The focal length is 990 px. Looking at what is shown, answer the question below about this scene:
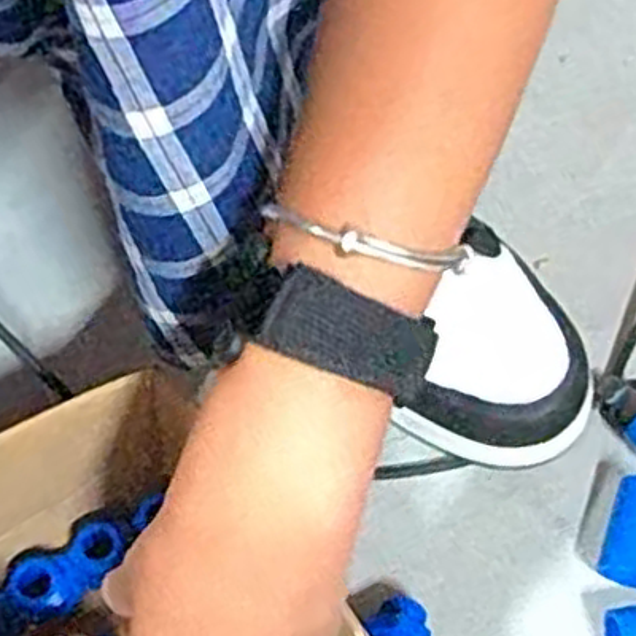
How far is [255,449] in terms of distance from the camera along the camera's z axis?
25.9 cm

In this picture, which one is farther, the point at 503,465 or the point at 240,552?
the point at 503,465

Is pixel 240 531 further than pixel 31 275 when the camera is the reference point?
No

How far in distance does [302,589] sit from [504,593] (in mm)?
176

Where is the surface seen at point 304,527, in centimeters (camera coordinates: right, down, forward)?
(-0.4, 5.7, 26.6)

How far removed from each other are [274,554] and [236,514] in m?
0.016

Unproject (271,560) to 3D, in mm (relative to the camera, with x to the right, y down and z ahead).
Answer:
(-13, 66, 267)

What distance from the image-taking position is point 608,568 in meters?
0.422

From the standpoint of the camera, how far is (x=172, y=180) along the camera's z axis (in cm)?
26.3

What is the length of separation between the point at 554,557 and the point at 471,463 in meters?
0.056

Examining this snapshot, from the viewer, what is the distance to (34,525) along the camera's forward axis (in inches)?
15.79

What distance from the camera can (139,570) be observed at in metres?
0.297

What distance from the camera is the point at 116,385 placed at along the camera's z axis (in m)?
0.363

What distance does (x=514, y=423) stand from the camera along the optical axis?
420 mm

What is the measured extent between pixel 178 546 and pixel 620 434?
251mm

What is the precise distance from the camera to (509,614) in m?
0.417

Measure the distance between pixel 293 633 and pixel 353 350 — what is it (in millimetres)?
92

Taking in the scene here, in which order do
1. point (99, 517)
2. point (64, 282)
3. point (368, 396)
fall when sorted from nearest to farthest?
point (368, 396), point (99, 517), point (64, 282)

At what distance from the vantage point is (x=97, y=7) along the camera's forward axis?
0.711 feet

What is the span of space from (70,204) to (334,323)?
29.2 centimetres

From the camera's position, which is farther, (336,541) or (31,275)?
(31,275)

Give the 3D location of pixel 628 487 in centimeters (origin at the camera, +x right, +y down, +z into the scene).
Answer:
(14.0, 7.6, 43.3)

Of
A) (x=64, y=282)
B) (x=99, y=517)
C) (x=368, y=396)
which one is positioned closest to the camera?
(x=368, y=396)
